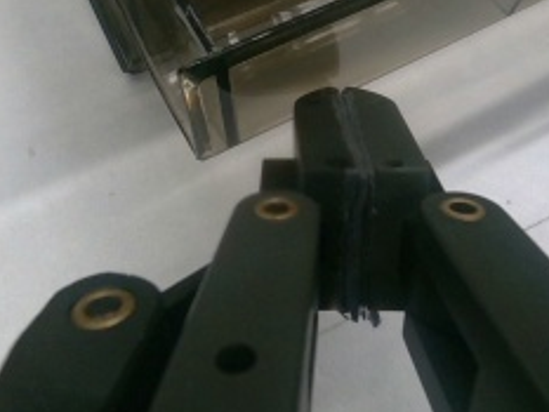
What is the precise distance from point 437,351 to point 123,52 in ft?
0.366

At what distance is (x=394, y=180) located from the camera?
3.24 inches

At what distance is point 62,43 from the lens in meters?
0.152

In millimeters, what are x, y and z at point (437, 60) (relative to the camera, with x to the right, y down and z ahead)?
(51, -45, 154)

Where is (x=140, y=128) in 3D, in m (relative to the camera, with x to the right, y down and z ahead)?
(-0.037, -0.022, 0.144)

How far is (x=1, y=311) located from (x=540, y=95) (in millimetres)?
160

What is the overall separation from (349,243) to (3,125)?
0.352 ft

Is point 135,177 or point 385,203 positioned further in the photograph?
point 135,177

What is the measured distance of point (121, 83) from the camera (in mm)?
148

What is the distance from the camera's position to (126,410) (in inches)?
2.20

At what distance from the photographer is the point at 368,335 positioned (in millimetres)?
126

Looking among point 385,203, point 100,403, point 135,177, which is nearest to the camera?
point 100,403

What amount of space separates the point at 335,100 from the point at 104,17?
6.0 cm

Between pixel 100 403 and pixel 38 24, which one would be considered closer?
pixel 100 403

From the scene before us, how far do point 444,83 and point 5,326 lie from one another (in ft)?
0.441

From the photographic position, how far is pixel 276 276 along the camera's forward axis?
0.067 meters

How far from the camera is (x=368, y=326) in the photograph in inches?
4.99

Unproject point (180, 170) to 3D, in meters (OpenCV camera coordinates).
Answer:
(-0.025, -0.010, 0.140)

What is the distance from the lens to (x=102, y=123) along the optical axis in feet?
0.472

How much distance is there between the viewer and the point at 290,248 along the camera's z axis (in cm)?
7.2

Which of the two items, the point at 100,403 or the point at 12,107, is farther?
the point at 12,107

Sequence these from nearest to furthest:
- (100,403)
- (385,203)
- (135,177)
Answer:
(100,403)
(385,203)
(135,177)
